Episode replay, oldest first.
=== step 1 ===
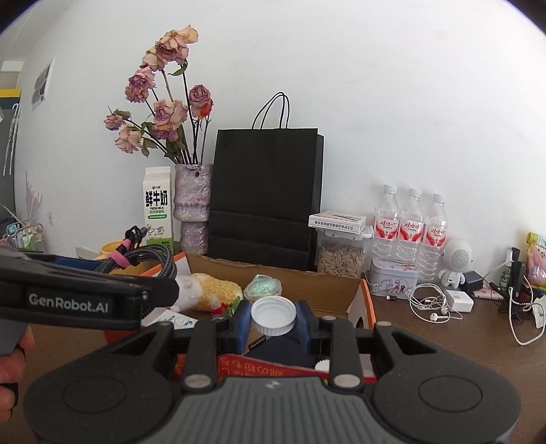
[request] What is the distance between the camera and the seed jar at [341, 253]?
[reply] About 52.0 cm
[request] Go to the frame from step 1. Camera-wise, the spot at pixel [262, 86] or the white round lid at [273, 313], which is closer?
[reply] The white round lid at [273, 313]
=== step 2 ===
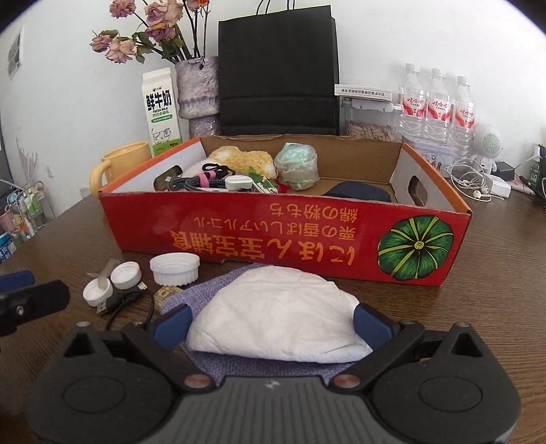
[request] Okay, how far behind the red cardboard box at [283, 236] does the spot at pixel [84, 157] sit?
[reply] About 69.2 cm
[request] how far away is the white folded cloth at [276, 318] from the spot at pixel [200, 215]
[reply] About 10.6 cm
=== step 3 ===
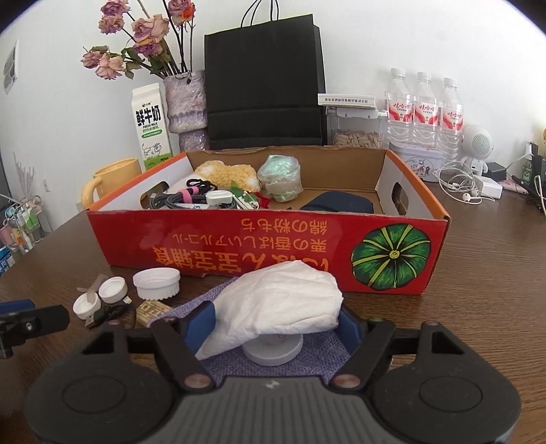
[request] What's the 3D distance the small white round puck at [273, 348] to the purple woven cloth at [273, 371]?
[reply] About 1.4 cm
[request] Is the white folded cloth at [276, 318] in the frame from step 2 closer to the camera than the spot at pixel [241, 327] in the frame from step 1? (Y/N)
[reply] N
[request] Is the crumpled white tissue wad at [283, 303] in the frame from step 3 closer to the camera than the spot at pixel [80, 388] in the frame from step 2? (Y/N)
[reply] N
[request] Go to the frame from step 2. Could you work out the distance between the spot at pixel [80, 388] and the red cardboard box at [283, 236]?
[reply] About 15.9 cm
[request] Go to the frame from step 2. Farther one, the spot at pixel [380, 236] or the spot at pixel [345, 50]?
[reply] The spot at pixel [345, 50]
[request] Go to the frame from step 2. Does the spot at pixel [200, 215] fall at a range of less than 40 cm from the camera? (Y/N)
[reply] Y
